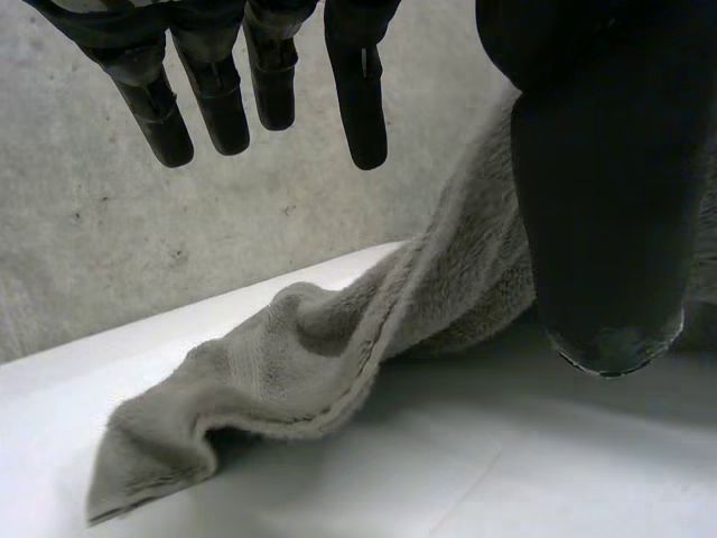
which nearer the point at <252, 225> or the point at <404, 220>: The point at <252, 225>
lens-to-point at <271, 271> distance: 75 cm
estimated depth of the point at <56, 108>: 53 cm
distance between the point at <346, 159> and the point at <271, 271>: 27 cm
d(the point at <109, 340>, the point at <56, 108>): 29 cm
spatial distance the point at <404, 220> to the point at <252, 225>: 38 cm
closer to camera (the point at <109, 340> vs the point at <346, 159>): The point at <109, 340>
